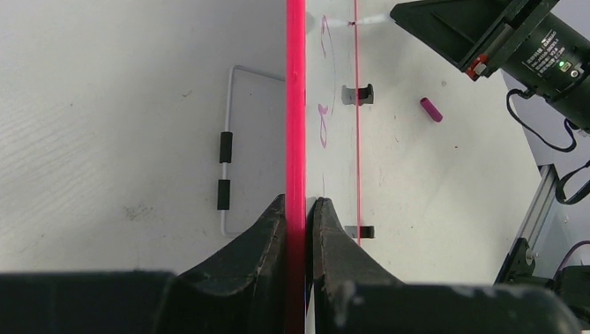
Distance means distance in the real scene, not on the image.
[INFO] spatial distance the spot at pixel (401,319) to the spot at pixel (146,326): 22 mm
[INFO] distance camera to the spot at pixel (398,38): 493 mm
[INFO] distance the spot at pixel (251,203) to the spot at pixel (182,221): 64 mm
[INFO] true distance the spot at pixel (551,112) to the spot at pixel (56,77): 778 mm
[INFO] greater camera distance (the spot at pixel (401,319), the spot at pixel (182,221)): the spot at pixel (182,221)
[INFO] the spot at pixel (56,77) camera depth: 271 mm
